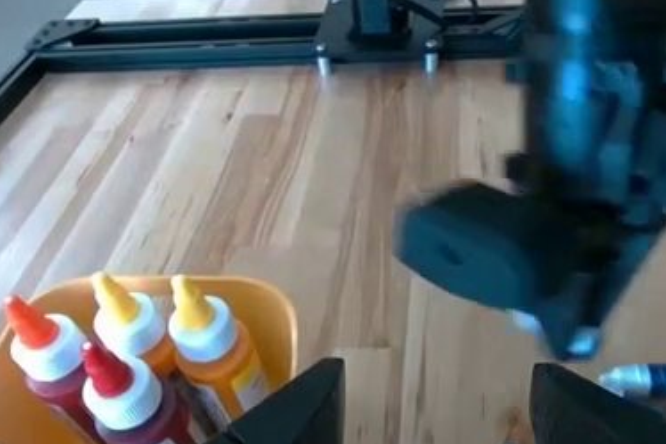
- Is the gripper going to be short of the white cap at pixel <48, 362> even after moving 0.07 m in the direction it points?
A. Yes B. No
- A.
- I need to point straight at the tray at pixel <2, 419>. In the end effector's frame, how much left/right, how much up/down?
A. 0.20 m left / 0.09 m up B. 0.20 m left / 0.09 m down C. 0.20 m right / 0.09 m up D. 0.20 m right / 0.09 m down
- B.
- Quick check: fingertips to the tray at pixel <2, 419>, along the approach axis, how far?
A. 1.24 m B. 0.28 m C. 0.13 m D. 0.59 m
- C.
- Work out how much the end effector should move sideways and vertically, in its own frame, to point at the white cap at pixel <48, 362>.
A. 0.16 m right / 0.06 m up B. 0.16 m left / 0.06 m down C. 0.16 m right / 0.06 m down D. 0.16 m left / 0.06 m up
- B.
